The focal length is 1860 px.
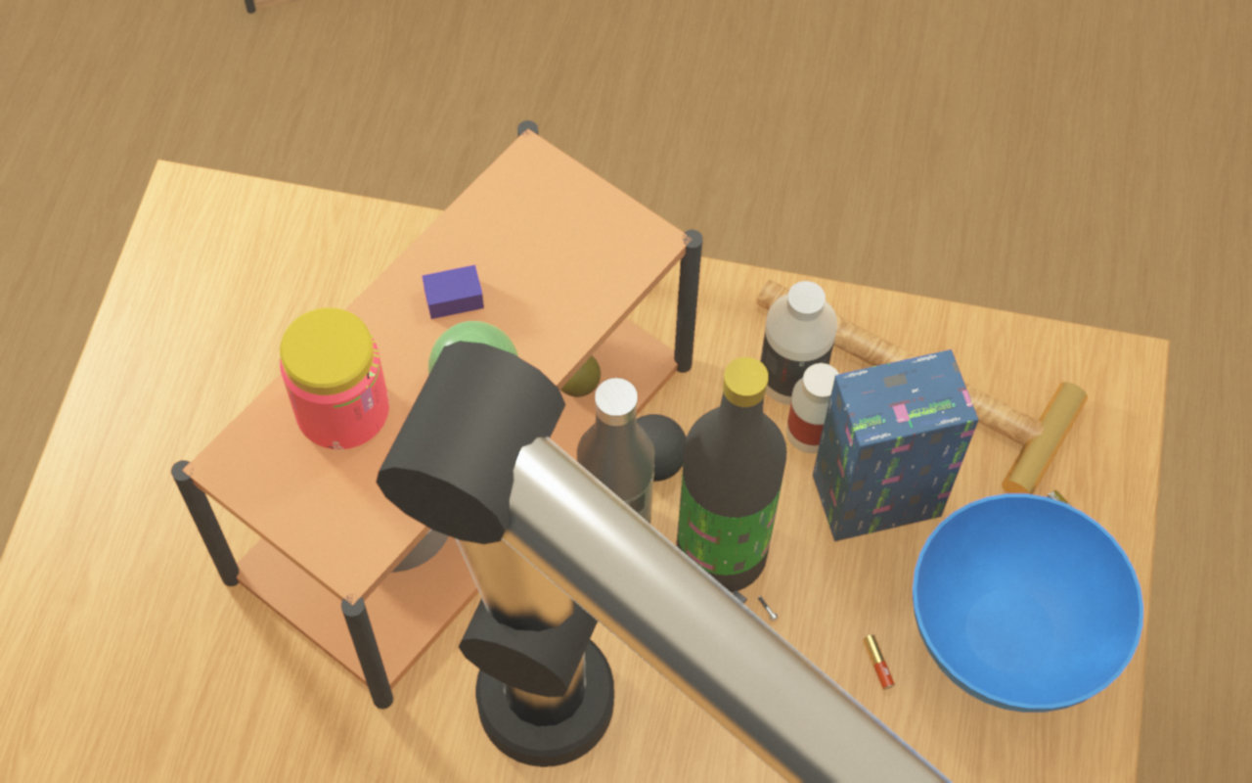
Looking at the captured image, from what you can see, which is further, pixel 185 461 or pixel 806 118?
pixel 806 118

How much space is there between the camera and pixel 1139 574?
1530 millimetres

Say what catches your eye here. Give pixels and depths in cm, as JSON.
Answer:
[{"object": "box", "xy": [893, 443], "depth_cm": 139.4}, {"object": "bottle", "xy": [810, 407], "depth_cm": 151.8}]

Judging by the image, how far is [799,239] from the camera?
8.697ft

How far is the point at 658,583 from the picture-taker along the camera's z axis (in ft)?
3.50

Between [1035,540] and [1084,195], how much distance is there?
4.241 feet

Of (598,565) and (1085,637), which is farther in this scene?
(1085,637)

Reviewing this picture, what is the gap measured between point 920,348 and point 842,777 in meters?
0.63

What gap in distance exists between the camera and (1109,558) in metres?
1.47

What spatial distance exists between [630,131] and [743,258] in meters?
0.27

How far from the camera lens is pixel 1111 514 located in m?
1.55

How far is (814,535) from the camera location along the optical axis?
1.54m

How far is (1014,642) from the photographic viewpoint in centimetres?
149.6

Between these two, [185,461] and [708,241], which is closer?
[185,461]

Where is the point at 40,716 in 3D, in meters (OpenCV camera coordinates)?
(-0.461, 0.256, 1.463)

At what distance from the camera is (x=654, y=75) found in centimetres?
278.5

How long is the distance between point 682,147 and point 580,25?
0.887 ft

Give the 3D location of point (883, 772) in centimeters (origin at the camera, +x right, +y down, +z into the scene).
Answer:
(14.8, 21.9, 106.7)
